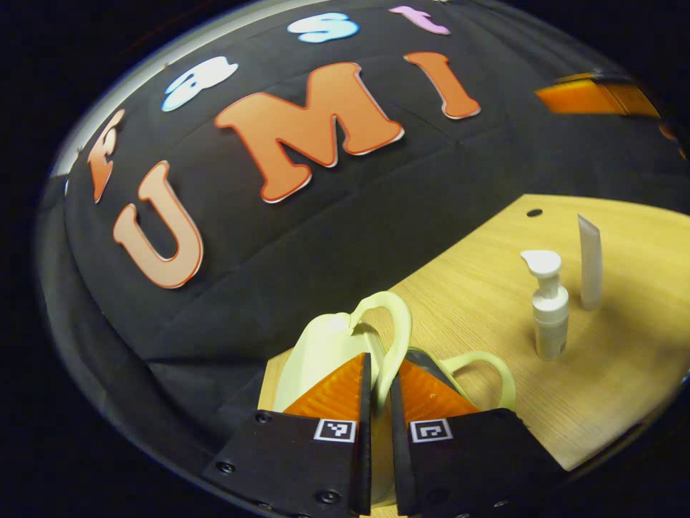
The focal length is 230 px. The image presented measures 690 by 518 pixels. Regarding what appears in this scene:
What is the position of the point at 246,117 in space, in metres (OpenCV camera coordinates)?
(-0.246, -0.372, 0.408)

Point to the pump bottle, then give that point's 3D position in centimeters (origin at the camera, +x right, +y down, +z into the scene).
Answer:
(550,309), at (20.5, 5.8, 15.7)

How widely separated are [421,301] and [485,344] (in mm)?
234

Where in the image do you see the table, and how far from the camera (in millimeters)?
[464,288], 470 millimeters

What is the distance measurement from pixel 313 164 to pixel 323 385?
50.6cm

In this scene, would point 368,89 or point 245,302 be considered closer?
point 368,89

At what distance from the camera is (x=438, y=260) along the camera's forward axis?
2.128ft

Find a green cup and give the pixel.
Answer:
(320,353)

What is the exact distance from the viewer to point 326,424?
64mm

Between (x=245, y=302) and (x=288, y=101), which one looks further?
(x=245, y=302)

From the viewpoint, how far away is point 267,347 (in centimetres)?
65.8

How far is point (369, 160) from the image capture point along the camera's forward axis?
0.515 meters

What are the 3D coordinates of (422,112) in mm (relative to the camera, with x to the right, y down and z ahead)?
(199, -473, 498)

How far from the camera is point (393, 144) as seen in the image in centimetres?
51.1

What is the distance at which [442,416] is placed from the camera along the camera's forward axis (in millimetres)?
67

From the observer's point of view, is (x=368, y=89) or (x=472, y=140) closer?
(x=368, y=89)

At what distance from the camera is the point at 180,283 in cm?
52.3

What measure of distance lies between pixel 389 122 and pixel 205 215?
1.706 ft

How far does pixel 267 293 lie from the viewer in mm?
588

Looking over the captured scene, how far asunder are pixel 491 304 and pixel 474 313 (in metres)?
0.040

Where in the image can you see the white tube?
[591,263]
